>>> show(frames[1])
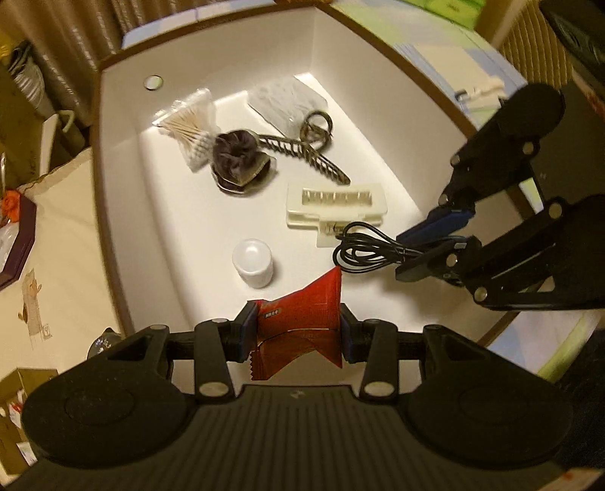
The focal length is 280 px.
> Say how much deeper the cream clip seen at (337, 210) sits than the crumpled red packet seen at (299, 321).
The distance from the camera to the cream clip seen at (337, 210) exceeds that to the crumpled red packet seen at (299, 321) by 11.7 cm.
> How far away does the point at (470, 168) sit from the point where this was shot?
Looking through the camera, the point at (470, 168) is about 14.4 cm away.
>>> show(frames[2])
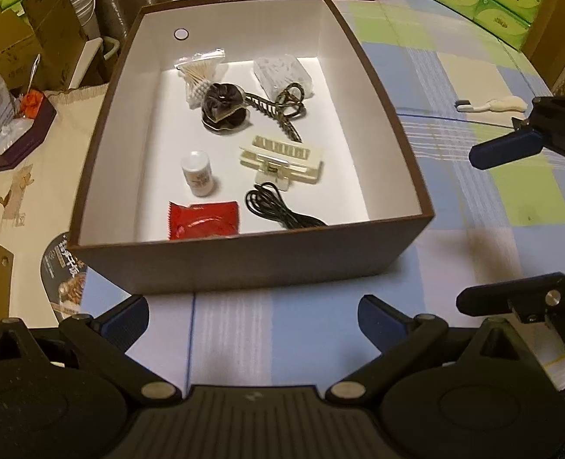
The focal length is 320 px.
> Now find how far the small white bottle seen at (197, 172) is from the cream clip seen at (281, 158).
Between the cream clip seen at (281, 158) and the small white bottle seen at (197, 172), the distance is 8.8 cm.
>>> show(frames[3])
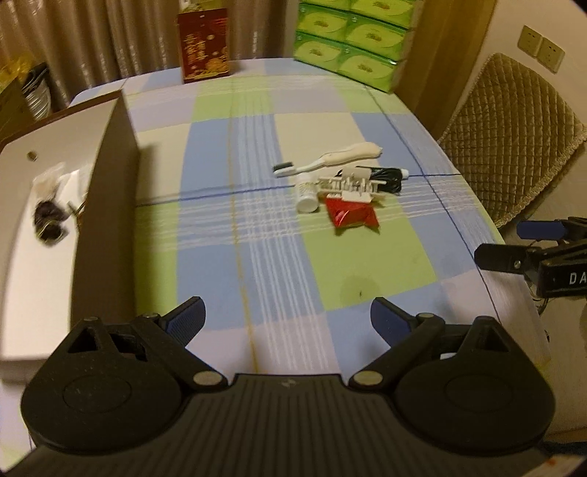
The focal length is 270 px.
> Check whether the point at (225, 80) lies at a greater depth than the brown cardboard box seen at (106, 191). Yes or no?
Yes
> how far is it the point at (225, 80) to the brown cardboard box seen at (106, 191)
Straight-line distance, the point at (225, 80) to the brown cardboard box seen at (106, 191): 42.1 cm.
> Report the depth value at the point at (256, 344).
The camera sees the point at (256, 344) at a depth of 24.2 cm.
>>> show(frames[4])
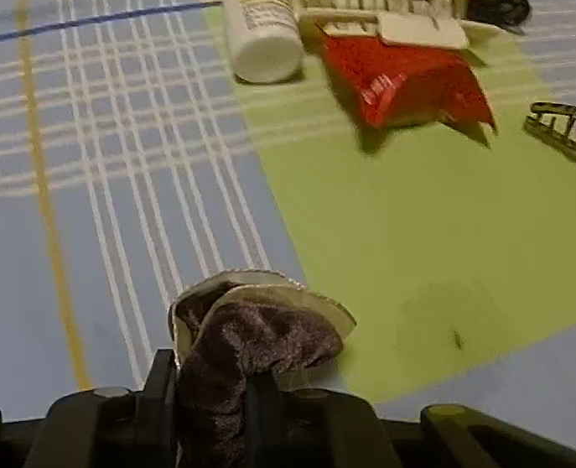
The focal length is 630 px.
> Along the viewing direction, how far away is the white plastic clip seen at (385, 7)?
Measured from the camera, the white plastic clip seen at (385, 7) is 22.4 cm away.
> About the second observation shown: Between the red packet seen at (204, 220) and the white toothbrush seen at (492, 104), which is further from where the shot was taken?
Comparing the white toothbrush seen at (492, 104) with the red packet seen at (204, 220), the object at greater depth is the white toothbrush.
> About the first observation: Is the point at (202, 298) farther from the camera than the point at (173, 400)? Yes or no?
Yes
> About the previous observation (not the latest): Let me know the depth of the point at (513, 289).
From the lens, the point at (513, 289) is about 28.5 cm away.
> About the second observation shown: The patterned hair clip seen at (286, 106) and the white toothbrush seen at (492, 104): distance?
The actual distance between the patterned hair clip seen at (286, 106) and the white toothbrush seen at (492, 104) is close to 34.2 cm.
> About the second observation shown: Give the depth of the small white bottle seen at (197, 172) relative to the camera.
From the lens, the small white bottle seen at (197, 172) is about 29.2 cm away.
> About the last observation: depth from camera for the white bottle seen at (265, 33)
The scene depth at the white bottle seen at (265, 33) is 21.5 cm.
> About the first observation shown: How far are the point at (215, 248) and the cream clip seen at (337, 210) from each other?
Measured in 3D, the distance from the point at (215, 248) to the cream clip seen at (337, 210) is 11.0 cm.
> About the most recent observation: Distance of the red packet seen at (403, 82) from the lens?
From where the picture was taken, the red packet seen at (403, 82) is about 21.5 cm away.
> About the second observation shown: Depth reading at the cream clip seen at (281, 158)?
The cream clip seen at (281, 158) lies at roughly 32.5 cm from the camera.
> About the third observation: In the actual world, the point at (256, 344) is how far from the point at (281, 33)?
The distance separating the point at (256, 344) and the point at (281, 33) is roughly 155.1 cm.
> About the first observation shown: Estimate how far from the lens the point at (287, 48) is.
As far as I can tell, the point at (287, 48) is 28.0 cm from the camera.
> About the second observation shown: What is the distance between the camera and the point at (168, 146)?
The estimated depth of the point at (168, 146) from the camera is 36.0 cm.
